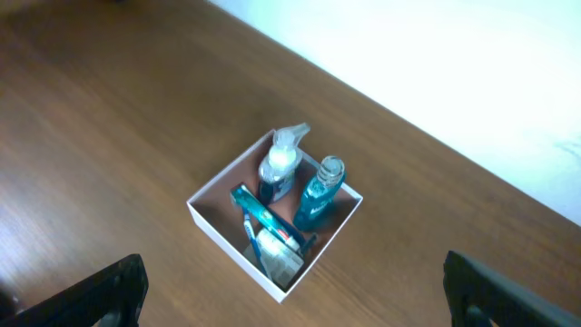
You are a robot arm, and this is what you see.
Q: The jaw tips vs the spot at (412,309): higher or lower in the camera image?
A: higher
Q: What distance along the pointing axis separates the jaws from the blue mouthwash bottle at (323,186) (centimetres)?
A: 28.9 centimetres
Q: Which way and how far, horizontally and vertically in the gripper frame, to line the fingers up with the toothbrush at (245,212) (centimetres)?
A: left by 7.6 centimetres, down by 21.8 centimetres
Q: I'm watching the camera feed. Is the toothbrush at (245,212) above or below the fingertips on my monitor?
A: above
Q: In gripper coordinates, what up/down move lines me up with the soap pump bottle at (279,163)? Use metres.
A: down by 0.117 metres
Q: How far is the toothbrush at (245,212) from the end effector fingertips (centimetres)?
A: 42.4 centimetres
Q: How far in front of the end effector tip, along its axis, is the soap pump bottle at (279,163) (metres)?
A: 0.335 metres
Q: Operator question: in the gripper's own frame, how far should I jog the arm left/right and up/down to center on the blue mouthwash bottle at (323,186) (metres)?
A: right by 0.048 metres, down by 0.130 metres
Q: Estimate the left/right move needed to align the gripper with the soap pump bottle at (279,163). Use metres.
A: left by 0.016 metres
